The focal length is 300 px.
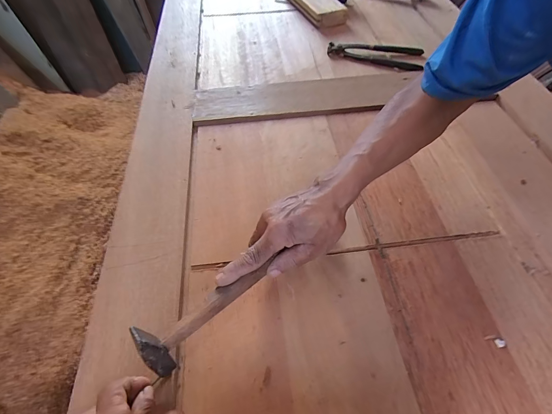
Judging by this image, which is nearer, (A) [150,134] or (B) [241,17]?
(A) [150,134]

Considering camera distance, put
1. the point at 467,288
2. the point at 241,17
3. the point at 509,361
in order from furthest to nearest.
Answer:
the point at 241,17, the point at 467,288, the point at 509,361

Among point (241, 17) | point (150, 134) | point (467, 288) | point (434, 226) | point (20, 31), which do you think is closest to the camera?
point (467, 288)

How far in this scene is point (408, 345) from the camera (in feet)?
1.125

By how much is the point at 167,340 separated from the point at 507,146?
615 mm

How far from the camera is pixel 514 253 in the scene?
40.6 cm

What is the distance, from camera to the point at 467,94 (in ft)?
1.132

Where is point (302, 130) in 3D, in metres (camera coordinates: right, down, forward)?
(0.050, -0.145, 0.563)

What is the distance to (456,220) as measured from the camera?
0.438 meters

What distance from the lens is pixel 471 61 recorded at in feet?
1.008

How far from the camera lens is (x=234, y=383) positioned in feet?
1.058

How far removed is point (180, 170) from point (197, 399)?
330 millimetres

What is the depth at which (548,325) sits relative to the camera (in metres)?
0.351

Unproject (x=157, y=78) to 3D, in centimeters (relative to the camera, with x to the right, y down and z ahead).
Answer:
(-24.7, -27.0, 62.6)

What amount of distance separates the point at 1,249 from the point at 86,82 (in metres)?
0.588

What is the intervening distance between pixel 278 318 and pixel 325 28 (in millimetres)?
744

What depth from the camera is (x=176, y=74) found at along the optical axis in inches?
25.66

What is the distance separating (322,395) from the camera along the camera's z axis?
0.316 metres

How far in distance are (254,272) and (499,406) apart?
0.288m

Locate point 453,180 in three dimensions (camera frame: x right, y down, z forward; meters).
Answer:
(0.288, -0.043, 0.485)

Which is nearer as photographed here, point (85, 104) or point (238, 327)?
point (238, 327)

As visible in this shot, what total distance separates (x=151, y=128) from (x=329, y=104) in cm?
33.8

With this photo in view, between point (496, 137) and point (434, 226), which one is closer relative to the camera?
point (434, 226)
